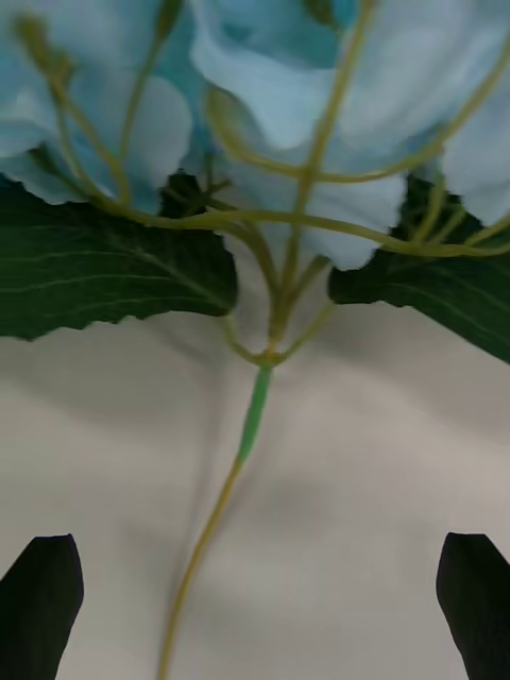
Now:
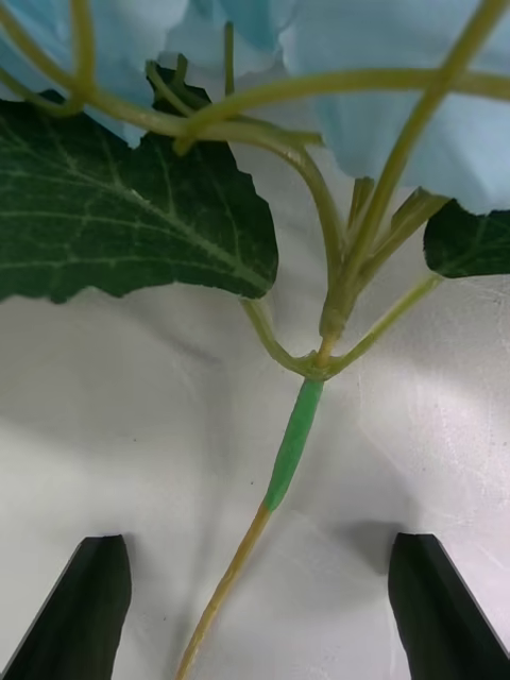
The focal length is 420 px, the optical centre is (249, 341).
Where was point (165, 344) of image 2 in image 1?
[169, 346]
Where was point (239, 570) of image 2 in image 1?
[223, 512]
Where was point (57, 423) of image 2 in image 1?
[93, 402]
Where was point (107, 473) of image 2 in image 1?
[128, 439]
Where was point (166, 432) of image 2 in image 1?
[170, 409]
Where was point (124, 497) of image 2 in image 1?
[140, 457]
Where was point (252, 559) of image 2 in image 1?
[233, 504]
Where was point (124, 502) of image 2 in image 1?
[140, 460]
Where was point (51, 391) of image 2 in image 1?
[89, 379]
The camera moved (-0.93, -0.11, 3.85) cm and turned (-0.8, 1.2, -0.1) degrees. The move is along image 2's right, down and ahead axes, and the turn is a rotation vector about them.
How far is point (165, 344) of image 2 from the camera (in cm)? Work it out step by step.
Match in image 1: (169, 346)
Lens distortion: small
Without the rotation = (169, 346) rotated by (0.8, -1.2, 0.1) degrees = (160, 340)
Disparity in x = 160 − 165 = -5 px, too small to triangulate
Estimated depth ≈ 9.2 cm
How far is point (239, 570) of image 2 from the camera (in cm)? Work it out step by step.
Match in image 1: (223, 512)
Lens distortion: small
Without the rotation = (223, 512) rotated by (0.8, -1.2, 0.1) degrees = (214, 505)
Disparity in y = 505 − 570 = -65 px
Pixels from centre = 505 − 341 = 164 px
Depth = (focal length × move down − pixels from centre × move ahead) / disparity = (420 × (-0.11) − 164 × 3.85) / (-65) = (-46.2 − 631.4) / (-65) = -677.6 / (-65) = 10.4 cm
